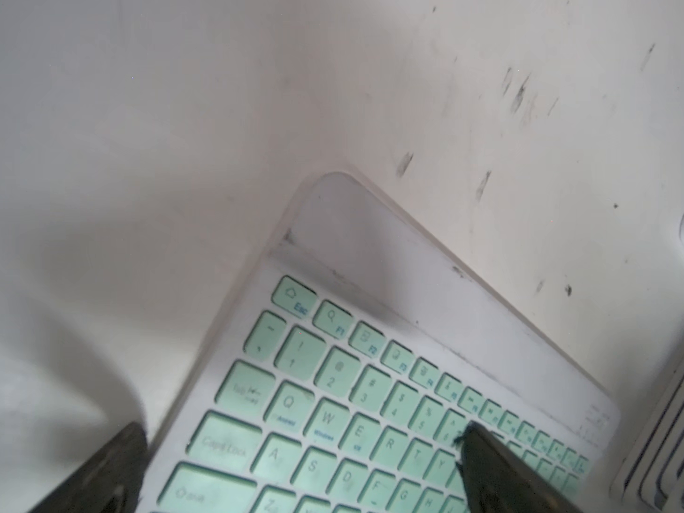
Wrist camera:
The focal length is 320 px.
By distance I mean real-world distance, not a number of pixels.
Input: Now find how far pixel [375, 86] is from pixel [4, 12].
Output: 0.092 m
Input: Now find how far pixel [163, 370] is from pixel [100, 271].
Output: 0.032 m
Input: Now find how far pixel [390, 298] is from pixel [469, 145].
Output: 0.061 m
